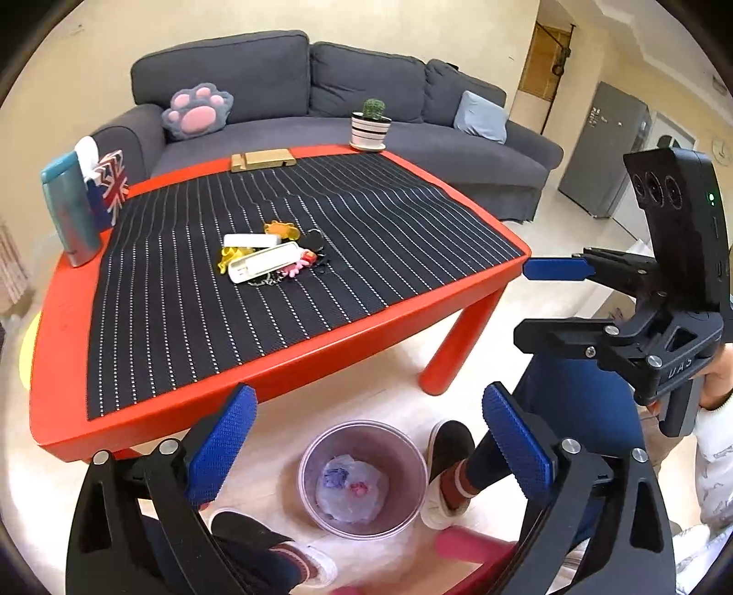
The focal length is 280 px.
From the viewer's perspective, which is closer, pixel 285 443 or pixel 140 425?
pixel 140 425

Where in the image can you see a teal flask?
(69,211)

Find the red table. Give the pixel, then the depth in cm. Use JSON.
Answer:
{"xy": [293, 375], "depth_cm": 22.4}

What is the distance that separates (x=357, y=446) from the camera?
52.4 cm

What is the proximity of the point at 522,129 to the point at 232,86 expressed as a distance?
1.716m

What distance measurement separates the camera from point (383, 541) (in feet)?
1.510

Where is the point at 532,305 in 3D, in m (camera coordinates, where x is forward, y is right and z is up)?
(1.060, 0.695, 0.022)

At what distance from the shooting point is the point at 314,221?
348 mm

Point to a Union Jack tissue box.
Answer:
(108, 188)

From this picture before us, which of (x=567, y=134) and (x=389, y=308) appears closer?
(x=389, y=308)

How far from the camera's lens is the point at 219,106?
72.7 centimetres

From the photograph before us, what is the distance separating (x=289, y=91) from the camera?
924mm

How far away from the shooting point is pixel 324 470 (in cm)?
52.5

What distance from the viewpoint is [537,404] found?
0.299 metres

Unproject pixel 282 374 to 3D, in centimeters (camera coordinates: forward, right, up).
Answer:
(21.4, -6.9, -5.2)

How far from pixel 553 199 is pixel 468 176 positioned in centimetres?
200.7

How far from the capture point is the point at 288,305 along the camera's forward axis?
24.8cm

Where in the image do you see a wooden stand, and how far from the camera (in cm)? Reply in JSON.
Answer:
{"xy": [261, 160], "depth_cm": 45.3}

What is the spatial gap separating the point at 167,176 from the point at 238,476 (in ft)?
2.172

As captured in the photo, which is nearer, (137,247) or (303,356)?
(303,356)

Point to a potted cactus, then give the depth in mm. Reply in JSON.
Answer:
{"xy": [370, 126], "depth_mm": 546}

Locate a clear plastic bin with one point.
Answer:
(414,451)

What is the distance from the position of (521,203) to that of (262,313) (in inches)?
68.84
